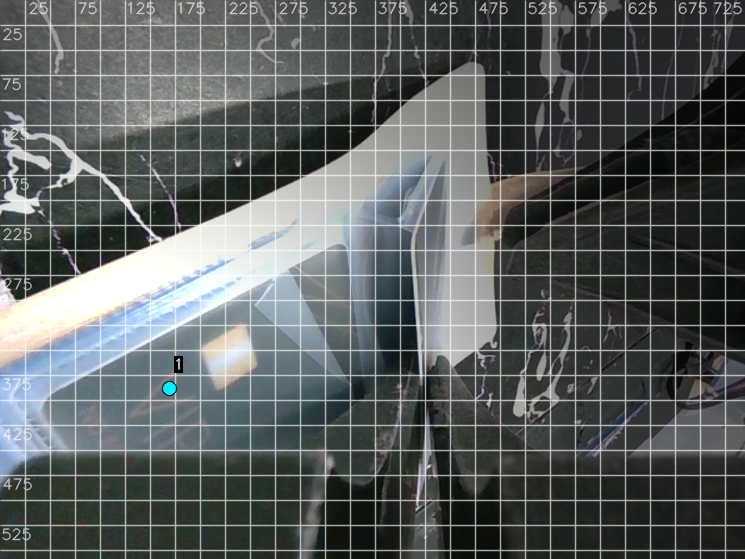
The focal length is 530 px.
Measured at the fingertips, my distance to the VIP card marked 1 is 0.065 meters.
